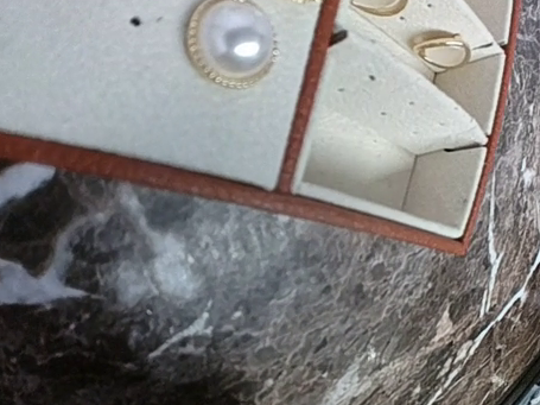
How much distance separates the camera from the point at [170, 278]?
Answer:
About 7.7 centimetres.
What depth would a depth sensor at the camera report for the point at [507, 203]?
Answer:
About 15.3 centimetres.
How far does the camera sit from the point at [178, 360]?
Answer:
About 8.3 centimetres.
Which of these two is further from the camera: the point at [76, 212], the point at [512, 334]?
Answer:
The point at [512, 334].
